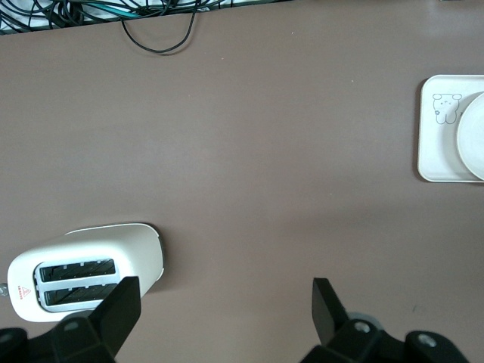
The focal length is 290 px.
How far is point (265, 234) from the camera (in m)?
0.635
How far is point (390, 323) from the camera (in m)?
0.643
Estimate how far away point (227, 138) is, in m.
0.623
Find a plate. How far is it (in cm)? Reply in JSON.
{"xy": [471, 125], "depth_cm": 61.2}
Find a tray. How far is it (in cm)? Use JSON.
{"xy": [448, 94], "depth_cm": 60.7}
